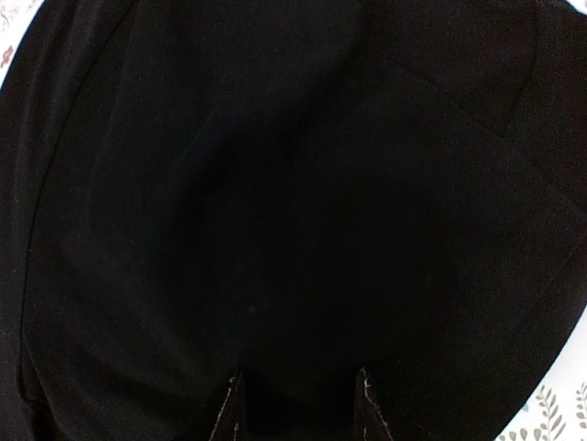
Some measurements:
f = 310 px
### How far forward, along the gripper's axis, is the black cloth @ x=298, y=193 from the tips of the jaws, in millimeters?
28 millimeters.

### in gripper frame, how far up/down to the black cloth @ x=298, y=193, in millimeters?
53 millimeters up.

